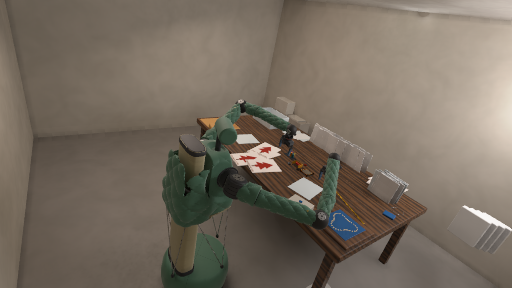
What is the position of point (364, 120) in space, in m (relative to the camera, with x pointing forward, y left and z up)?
(3.656, -1.522, 0.330)

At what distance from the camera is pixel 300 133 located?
3398 millimetres

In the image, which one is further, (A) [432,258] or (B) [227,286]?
(A) [432,258]

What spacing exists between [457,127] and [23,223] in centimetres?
432.3

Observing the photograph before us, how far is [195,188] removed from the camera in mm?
1544

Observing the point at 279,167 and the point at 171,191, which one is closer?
the point at 171,191

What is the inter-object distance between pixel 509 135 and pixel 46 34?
5.11 meters

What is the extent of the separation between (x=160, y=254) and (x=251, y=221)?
982mm

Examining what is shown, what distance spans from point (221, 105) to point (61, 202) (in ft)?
9.82

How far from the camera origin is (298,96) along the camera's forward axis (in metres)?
4.65

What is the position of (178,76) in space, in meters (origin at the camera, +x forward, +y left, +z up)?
(4.255, 1.265, 1.102)

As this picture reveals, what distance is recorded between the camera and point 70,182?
2891 mm

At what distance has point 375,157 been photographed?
358.3 cm

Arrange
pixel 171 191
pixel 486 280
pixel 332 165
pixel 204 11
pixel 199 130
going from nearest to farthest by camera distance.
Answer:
1. pixel 171 191
2. pixel 332 165
3. pixel 486 280
4. pixel 204 11
5. pixel 199 130

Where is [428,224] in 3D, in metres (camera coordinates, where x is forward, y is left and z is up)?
(3.124, -2.068, -0.965)

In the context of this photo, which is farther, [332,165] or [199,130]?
[199,130]

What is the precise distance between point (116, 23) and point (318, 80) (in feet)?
9.94

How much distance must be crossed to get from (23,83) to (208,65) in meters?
2.48

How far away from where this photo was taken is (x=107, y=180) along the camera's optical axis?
303.3 centimetres

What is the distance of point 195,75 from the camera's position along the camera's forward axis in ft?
14.46

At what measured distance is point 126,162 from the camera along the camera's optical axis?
3419 mm

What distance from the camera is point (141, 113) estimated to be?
4196 mm

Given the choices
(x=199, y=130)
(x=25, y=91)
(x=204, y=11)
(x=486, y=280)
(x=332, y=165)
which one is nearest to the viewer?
(x=332, y=165)
